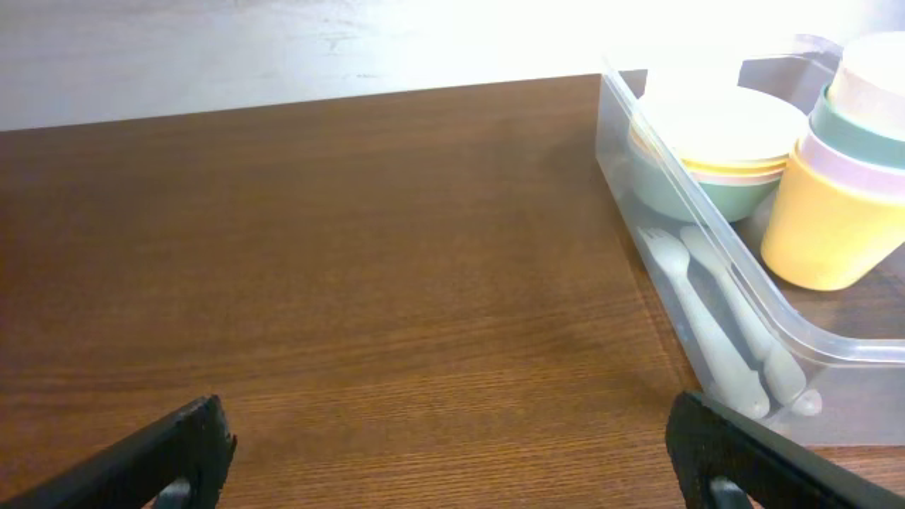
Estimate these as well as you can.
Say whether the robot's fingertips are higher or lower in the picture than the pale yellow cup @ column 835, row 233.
lower
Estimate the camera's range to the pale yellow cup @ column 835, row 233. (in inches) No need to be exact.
10
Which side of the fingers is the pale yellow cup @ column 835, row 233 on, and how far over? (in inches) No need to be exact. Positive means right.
9
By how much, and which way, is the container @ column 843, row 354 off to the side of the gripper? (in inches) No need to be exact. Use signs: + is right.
5
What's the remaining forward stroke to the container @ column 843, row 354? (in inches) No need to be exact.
2
